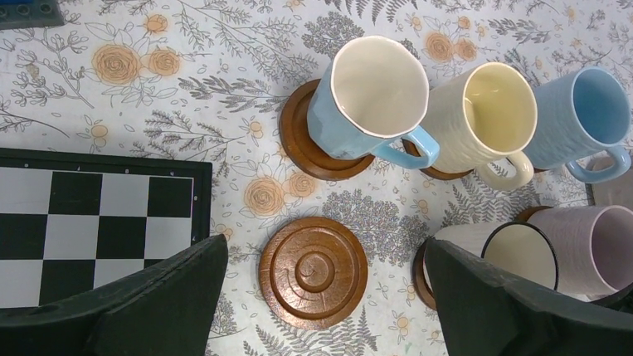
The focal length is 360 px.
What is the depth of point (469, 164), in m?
0.367
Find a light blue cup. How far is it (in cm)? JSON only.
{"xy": [592, 99], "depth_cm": 41.1}
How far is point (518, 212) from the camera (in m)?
0.450
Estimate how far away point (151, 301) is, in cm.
8.5
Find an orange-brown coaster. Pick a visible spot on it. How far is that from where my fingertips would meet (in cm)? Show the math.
Where the fingertips would meet: pixel (326, 248), depth ≈ 14.9 cm
Orange-brown coaster: pixel (314, 271), depth ≈ 35.3 cm
Forward = object depth − fingertip depth = 35.3 − 14.9 = 20.4 cm
Right of the fingertips ≈ -1.6 cm
Down from the fingertips ≈ 4.9 cm
Distance = √(forward² + right² + down²) = √(20.4² + (-1.6)² + 4.9²) = 21.0 cm
